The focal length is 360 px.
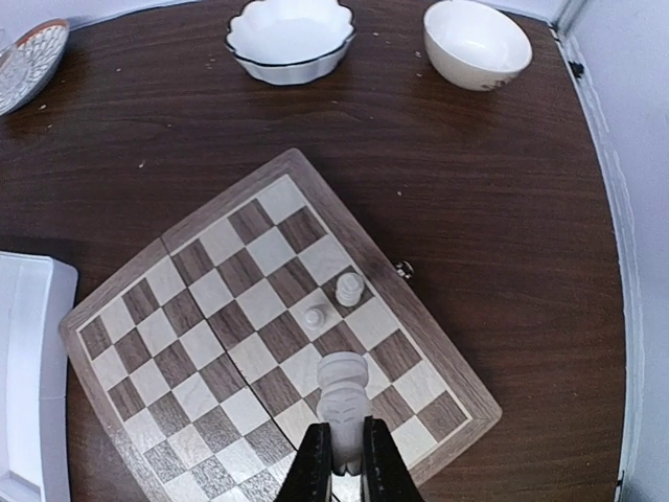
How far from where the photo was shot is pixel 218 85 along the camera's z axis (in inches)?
13.96

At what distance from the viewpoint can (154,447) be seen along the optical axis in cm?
23.1

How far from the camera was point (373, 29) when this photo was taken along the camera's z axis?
0.380 metres

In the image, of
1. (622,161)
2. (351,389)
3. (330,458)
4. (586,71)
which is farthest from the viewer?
(586,71)

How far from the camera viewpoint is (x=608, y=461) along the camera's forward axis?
0.794 feet

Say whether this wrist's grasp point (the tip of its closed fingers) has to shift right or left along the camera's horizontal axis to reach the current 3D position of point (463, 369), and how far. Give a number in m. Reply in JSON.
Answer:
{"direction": "right", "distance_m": 0.094}

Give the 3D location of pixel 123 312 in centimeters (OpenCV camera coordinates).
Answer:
(-18.4, 5.4, 26.1)

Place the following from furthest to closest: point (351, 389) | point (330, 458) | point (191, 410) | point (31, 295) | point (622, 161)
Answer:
point (622, 161), point (31, 295), point (191, 410), point (351, 389), point (330, 458)

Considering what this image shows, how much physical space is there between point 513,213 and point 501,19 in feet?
0.736

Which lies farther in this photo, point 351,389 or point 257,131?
point 257,131

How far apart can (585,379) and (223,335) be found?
0.331m

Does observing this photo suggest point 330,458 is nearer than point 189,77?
Yes

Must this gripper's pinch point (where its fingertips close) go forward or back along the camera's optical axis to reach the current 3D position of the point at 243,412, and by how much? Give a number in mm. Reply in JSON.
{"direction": "forward", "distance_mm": 149}

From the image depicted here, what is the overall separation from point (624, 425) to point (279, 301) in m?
0.370

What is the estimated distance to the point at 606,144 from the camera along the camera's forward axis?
362mm

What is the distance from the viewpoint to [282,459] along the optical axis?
0.760 ft

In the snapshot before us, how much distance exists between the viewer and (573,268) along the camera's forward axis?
29.8cm

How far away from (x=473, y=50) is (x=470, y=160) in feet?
0.476

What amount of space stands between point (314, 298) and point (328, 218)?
65mm

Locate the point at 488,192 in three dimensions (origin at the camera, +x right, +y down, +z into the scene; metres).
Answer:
(0.143, -0.053, 0.319)

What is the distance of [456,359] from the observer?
25.4 cm

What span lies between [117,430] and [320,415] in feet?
0.832

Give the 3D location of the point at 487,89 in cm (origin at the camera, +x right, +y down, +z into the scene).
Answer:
(15.4, -16.6, 32.3)

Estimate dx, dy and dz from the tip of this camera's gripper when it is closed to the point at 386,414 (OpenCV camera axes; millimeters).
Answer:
(33, 69, 150)

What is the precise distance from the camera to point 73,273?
0.284m

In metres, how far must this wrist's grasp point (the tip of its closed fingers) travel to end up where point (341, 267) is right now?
0.185

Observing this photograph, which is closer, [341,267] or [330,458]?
[330,458]
